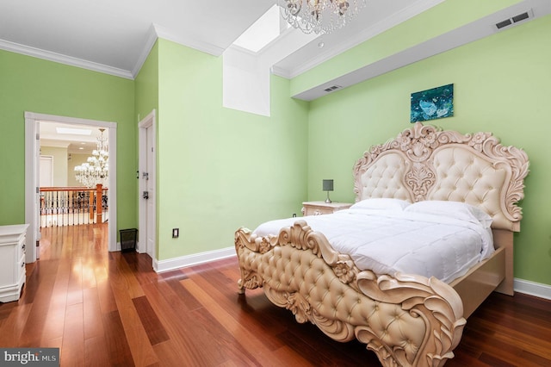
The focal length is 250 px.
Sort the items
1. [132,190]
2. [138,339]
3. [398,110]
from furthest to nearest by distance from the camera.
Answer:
1. [132,190]
2. [398,110]
3. [138,339]

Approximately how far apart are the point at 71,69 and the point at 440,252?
5.13 meters

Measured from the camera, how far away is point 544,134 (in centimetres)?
241

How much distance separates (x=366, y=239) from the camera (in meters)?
1.69

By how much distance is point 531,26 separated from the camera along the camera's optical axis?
2.46 meters

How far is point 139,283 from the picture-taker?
2.81m

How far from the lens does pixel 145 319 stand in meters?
2.05

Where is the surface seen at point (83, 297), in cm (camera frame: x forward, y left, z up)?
(242, 184, -109)

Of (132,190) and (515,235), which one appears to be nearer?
(515,235)

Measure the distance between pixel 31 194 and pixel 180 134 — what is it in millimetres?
2257

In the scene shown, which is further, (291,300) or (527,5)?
(527,5)

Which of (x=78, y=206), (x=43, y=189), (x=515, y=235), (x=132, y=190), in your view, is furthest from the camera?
(x=78, y=206)

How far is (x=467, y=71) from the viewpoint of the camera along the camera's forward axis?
113 inches

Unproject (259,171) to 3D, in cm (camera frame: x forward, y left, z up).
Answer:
(417, 26, 19)

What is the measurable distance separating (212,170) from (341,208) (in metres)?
1.99

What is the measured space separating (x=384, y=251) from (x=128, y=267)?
10.6 feet

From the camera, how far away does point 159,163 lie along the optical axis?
3.14m

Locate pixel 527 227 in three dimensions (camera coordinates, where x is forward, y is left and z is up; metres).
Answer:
(2.51, -2.50, -0.43)

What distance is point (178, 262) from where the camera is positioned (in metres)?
3.27

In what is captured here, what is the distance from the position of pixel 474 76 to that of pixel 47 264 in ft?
18.9

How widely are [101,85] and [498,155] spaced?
17.7ft

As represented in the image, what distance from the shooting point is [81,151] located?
458 inches
